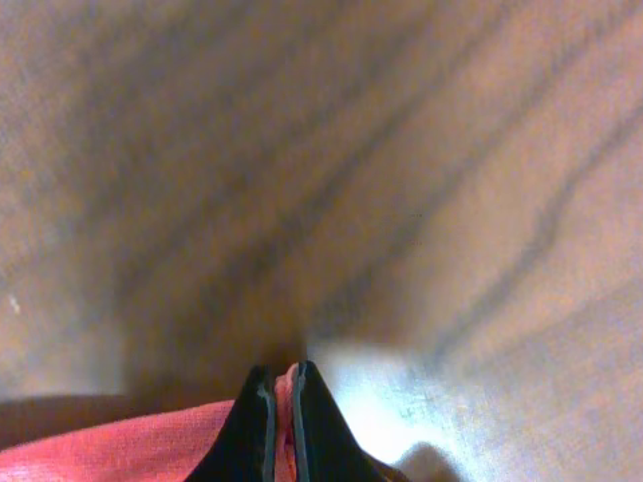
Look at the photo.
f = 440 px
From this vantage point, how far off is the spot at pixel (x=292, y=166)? approximately 9.0 centimeters
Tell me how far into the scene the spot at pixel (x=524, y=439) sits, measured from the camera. approximately 10.3 centimeters
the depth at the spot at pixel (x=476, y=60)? approximately 9.0 centimeters
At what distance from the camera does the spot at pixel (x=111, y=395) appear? approximately 9.3 centimeters
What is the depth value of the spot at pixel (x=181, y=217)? approximately 8.9 centimeters
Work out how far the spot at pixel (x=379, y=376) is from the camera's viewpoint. approximately 9.8 centimeters
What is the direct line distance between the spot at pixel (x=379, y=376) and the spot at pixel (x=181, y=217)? approximately 5.5 centimeters
